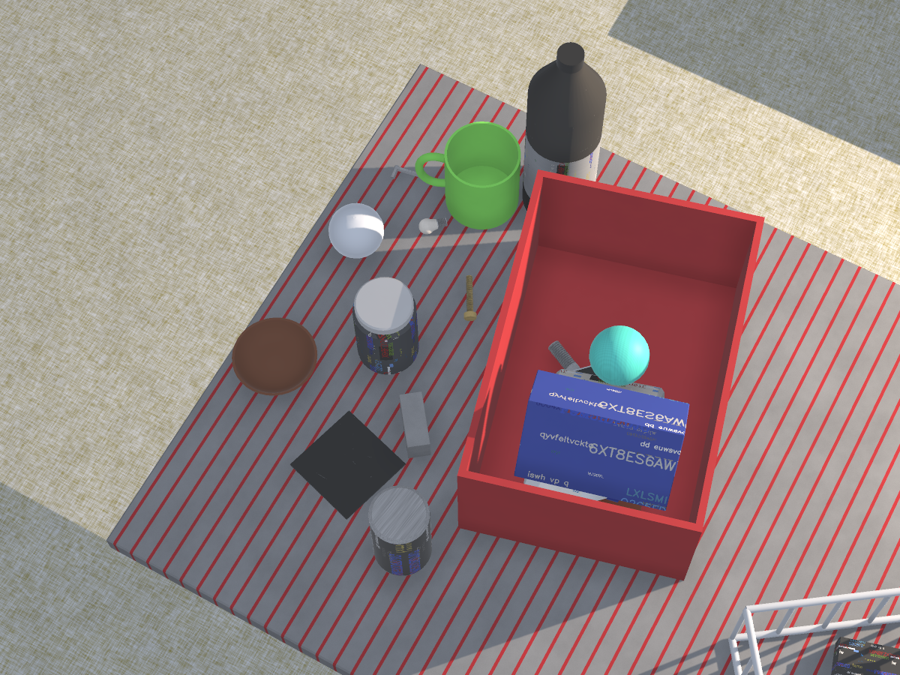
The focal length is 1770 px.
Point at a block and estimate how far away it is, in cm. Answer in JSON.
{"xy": [415, 424], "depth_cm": 202.4}
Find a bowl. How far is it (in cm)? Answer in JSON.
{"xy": [274, 356], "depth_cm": 209.7}
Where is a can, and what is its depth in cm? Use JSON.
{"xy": [400, 530], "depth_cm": 188.1}
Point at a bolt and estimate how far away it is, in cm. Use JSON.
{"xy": [469, 301], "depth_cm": 211.8}
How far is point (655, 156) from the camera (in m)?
2.957
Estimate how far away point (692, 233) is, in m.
2.037
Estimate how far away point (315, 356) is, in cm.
207.7
